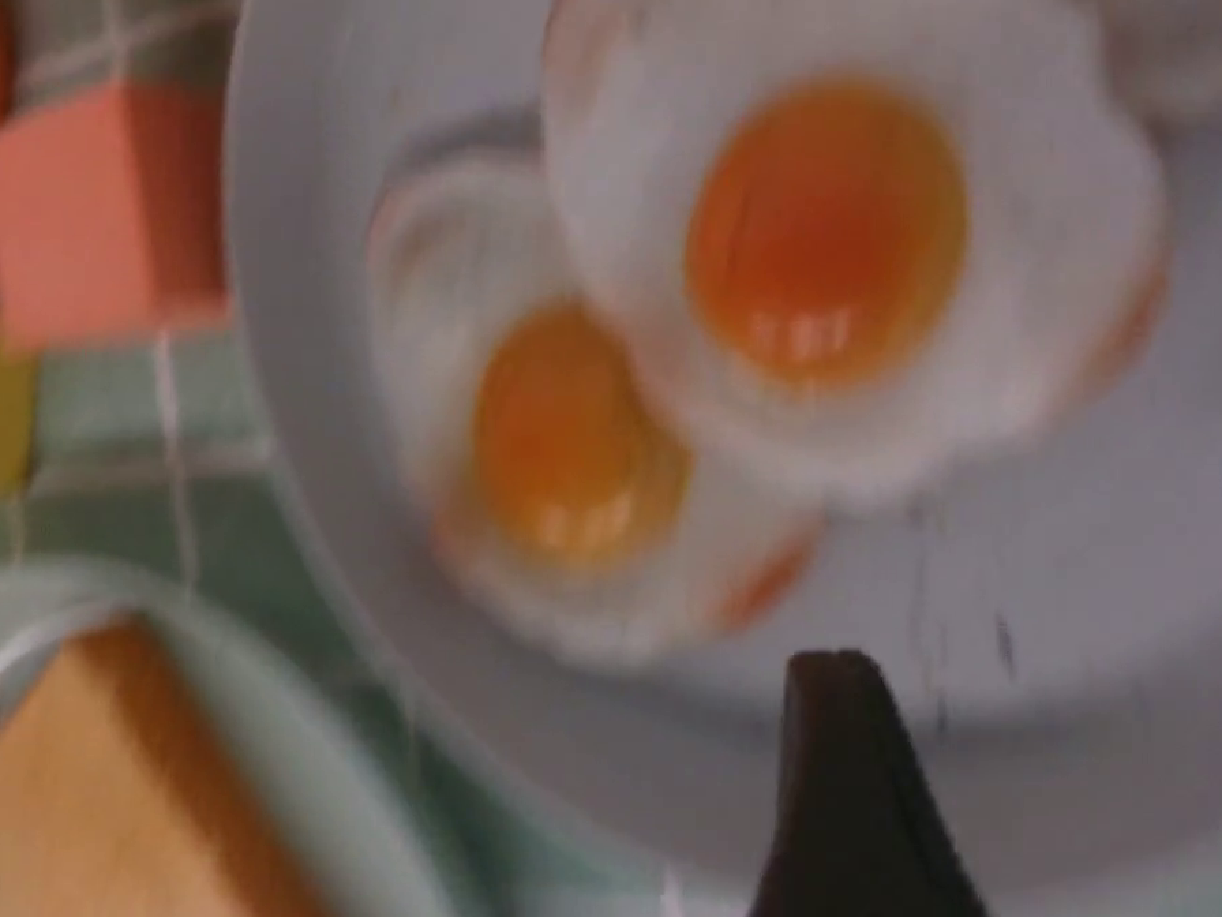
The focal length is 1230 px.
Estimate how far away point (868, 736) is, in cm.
9.7
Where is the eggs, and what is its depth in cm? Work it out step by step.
Position in the image: (829, 223)
Edge pixels: (559, 222), (1166, 222)
Span in the image = 1166 - 559 = 607 px
Physical span ≈ 8.4 cm
Distance = focal length · physical span / span in the image = 1230 · 8.4 / 607 = 17.0 cm
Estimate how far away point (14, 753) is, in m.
0.26
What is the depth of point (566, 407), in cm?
19.6
